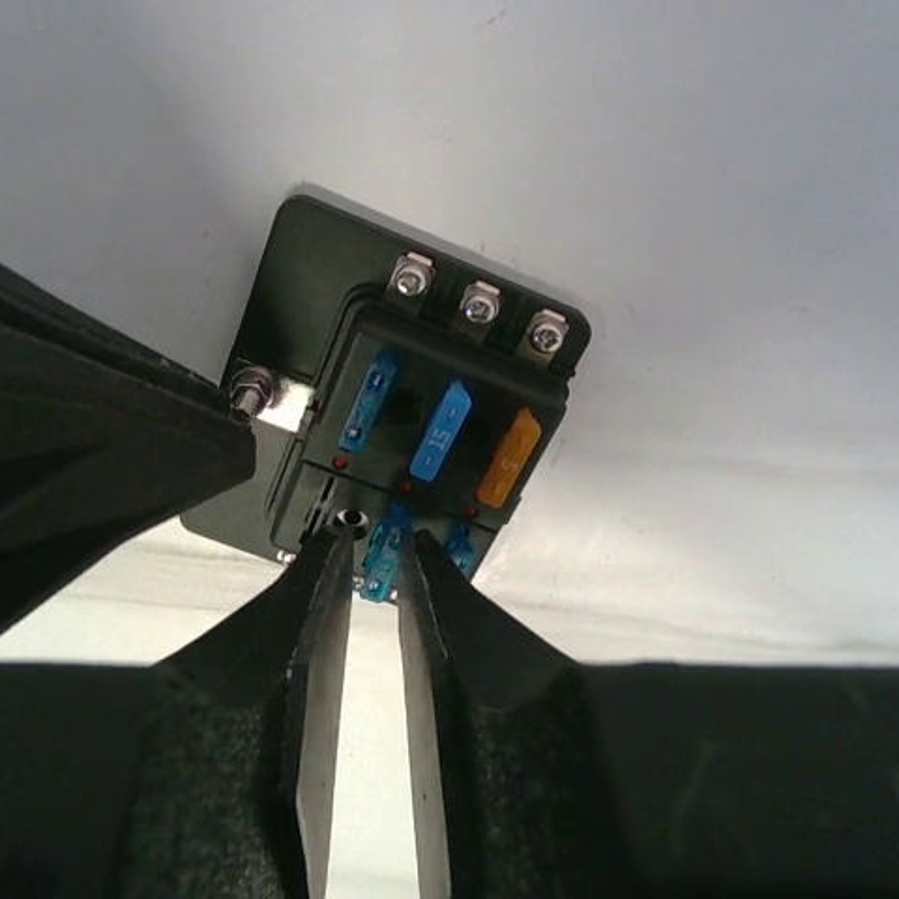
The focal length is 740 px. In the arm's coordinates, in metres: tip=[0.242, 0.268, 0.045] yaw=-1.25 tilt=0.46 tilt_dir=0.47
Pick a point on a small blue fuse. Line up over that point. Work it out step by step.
Small blue fuse: pixel (446, 422)
Spot straight below the gripper: (365, 517)
Gap right in the picture ≈ 0.017 m
Gap up in the picture ≈ 0.025 m
Picture right, in the arm's axes = (cos(yaw), sin(yaw)) = (cos(-1.25), sin(-1.25)) = (0.315, -0.949)
Picture up, in the arm's axes = (-sin(yaw), cos(yaw)) = (0.949, 0.315)
Move = gap right × picture right + gap up × picture up = 0.017 × (0.315, -0.949) + 0.025 × (0.949, 0.315) = (0.029, -0.008) m
New position = tip + move = (0.242, 0.268) + (0.029, -0.008) = (0.271, 0.260) m
Length of the move = √(0.029² + (-0.008)²) = 0.030 m
Lined up before the move (within 0.02 m)? 0.030 ≥ 0.02, so no
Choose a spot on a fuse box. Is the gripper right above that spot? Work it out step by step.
Fuse box: pixel (401, 373)
Spot straight below the gripper: (365, 517)
Gap right in the picture ≈ 0.009 m
Gap up in the picture ≈ 0.032 m
Picture right, in the arm's axes = (cos(yaw), sin(yaw)) = (cos(-1.25), sin(-1.25)) = (0.315, -0.949)
Picture up, in the arm's axes = (-sin(yaw), cos(yaw)) = (0.949, 0.315)
Move = gap right × picture right + gap up × picture up = 0.009 × (0.315, -0.949) + 0.032 × (0.949, 0.315) = (0.033, 0.002) m
New position = tip + move = (0.242, 0.268) + (0.033, 0.002) = (0.275, 0.270) m
Length of the move = √(0.033² + 0.002²) = 0.033 m
Lined up (within 0.02 m)? 0.033 ≥ 0.02, so no
